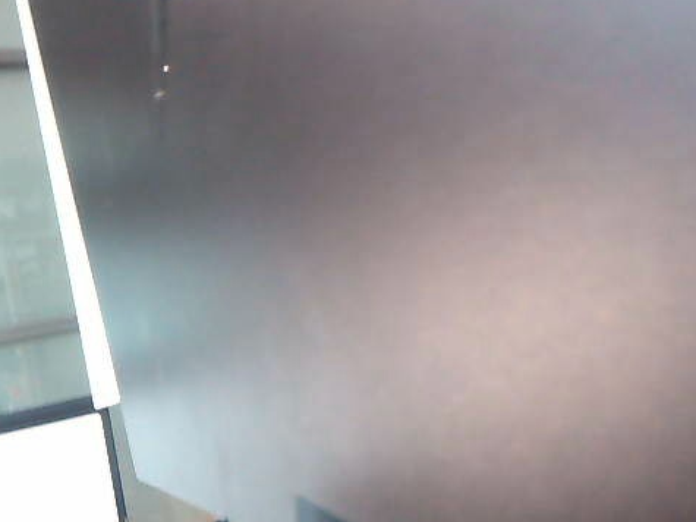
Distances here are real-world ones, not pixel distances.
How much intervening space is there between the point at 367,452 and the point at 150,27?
0.312 feet

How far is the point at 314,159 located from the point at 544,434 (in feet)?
0.145

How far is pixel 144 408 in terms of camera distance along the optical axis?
0.730 ft

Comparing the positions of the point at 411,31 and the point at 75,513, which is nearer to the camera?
the point at 411,31

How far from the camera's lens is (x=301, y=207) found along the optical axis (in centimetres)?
9.1

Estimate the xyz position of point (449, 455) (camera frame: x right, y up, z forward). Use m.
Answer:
(0.011, -0.021, 0.071)

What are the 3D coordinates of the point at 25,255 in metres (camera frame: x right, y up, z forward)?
(-0.968, 0.015, 2.023)

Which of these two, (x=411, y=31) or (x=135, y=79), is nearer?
(x=411, y=31)

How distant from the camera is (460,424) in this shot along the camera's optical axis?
0.222ft

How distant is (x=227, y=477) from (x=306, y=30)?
10.9cm

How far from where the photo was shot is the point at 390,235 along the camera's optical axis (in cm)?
7.2

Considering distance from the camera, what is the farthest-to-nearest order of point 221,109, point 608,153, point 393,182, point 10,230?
point 10,230 > point 221,109 > point 393,182 > point 608,153

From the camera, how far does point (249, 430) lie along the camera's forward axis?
132 millimetres

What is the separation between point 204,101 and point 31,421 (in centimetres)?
106.6

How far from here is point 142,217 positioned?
17.3cm

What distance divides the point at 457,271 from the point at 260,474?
0.282ft

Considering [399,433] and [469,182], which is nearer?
[469,182]

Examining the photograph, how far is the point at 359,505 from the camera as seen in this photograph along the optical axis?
9.4 cm

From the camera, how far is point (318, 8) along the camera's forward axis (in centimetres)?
7.5

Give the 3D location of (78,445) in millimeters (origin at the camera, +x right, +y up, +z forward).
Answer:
(-422, -288, 1054)

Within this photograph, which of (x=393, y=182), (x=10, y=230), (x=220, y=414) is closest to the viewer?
(x=393, y=182)

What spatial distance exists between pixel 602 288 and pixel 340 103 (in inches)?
1.51

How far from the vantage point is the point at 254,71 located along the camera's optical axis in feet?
0.311
